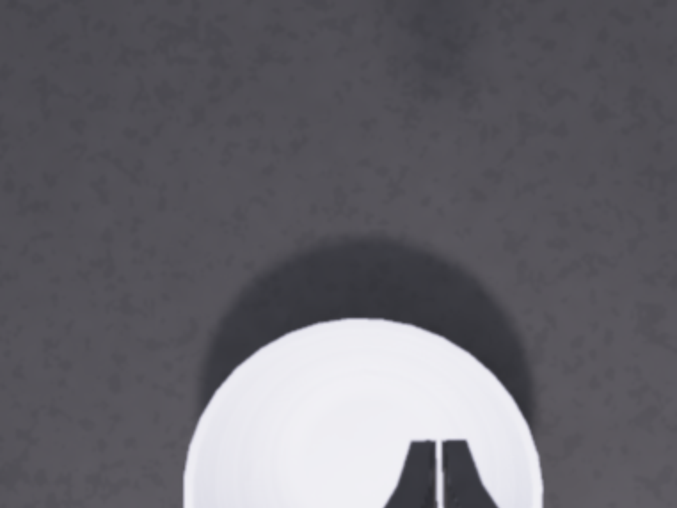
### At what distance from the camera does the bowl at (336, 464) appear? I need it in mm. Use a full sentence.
Measured from the camera, the bowl at (336, 464) is 283 millimeters away.

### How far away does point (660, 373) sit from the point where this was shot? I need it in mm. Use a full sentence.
From the lens, point (660, 373) is about 267 millimeters away.

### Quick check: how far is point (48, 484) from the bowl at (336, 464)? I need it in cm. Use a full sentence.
The estimated distance from the bowl at (336, 464) to point (48, 484) is 11.8 centimeters.

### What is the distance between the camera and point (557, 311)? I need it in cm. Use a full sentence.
The distance between the lens and point (557, 311) is 27.0 centimeters.

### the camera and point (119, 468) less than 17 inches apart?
Yes

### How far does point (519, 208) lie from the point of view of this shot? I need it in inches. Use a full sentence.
Measured from the camera, point (519, 208) is 10.6 inches away.

